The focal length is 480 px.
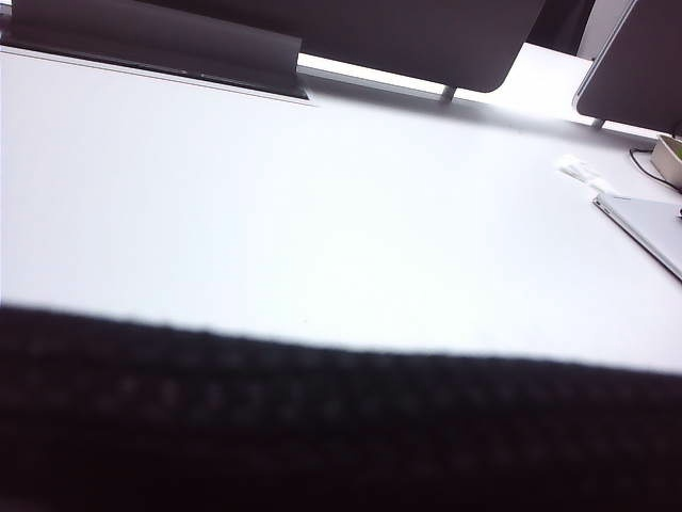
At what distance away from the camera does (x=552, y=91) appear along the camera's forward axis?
1.295 metres

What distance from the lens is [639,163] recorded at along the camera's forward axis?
3.155ft

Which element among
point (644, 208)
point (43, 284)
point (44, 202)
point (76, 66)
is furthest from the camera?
point (644, 208)

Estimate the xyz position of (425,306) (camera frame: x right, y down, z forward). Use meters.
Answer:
(0.066, 0.043, 0.421)

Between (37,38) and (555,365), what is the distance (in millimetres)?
696

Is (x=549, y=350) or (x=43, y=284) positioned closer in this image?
(x=43, y=284)

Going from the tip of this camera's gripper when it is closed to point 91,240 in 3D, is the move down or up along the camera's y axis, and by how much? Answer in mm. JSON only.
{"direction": "up", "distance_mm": 51}

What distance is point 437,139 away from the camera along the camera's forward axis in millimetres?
759

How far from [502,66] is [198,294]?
2.463 feet

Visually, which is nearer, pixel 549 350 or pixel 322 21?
pixel 549 350

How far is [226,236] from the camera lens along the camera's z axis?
0.416m

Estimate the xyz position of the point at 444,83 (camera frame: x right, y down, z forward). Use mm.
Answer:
(171, -312, 873)

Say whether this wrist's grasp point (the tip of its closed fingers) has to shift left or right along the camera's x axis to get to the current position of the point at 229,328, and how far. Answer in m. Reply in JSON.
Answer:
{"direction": "left", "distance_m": 0.075}

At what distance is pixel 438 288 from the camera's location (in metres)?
0.447

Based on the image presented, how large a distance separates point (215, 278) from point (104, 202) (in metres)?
0.124

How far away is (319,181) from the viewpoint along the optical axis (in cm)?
54.0

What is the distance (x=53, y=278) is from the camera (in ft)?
1.071

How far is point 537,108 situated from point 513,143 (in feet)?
1.063

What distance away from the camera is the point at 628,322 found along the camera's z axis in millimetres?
497

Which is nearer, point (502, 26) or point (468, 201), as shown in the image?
point (468, 201)

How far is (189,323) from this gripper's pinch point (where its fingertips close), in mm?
255

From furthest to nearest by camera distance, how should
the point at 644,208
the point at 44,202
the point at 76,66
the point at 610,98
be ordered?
the point at 610,98 > the point at 644,208 > the point at 76,66 > the point at 44,202

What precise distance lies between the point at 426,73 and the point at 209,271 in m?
0.626

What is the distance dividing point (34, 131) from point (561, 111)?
1076mm

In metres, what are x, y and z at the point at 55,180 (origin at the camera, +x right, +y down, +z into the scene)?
(-0.247, -0.064, 0.408)

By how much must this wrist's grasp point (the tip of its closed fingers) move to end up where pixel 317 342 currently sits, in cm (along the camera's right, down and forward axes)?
(-1.5, 2.4, 25.6)

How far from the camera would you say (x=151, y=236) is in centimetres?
38.8
